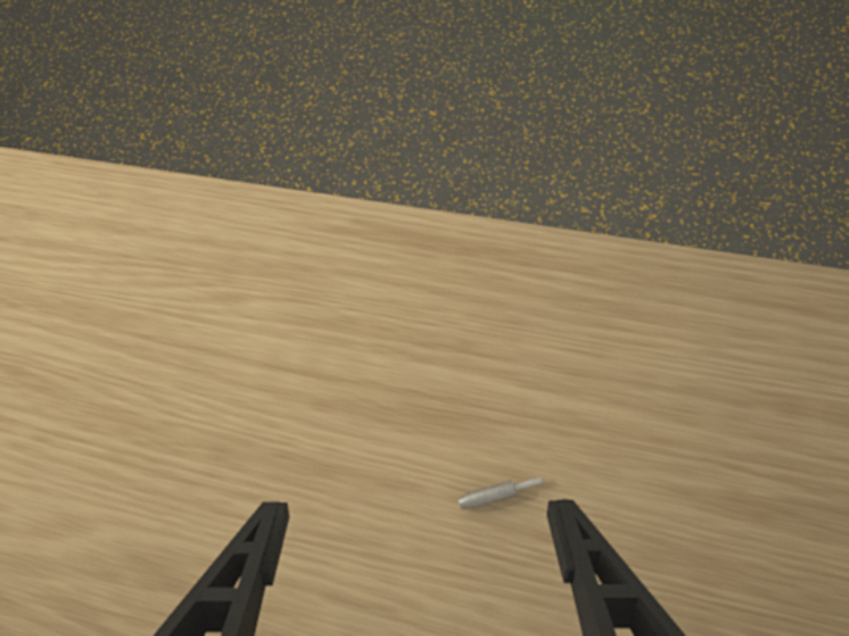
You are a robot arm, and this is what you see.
Q1. What lateral offset separates the surface at (431, 419) from the gripper's fingertips? Answer in cm. Return JSON. Count right as positive.
A1. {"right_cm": 0.9}

Q2. gripper pushed 6 cm where it points... still short of the plug near (495, 493)? Return JSON.
A2. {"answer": true}

Q3. Give the horizontal offset in the image from the fingertips to the surface at (808, 415). Answer in cm. Return JSON. Positive means right.
A3. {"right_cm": 23.7}

Q4. Is the surface at (36, 387) at a distance of less than 90 cm from the tips of the gripper fingers? Return JSON.
A4. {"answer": true}

Q5. how far sideways is the plug near (495, 493) from the tool tip
Answer in cm. Return JSON. Positive means right.
A5. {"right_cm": 4.5}

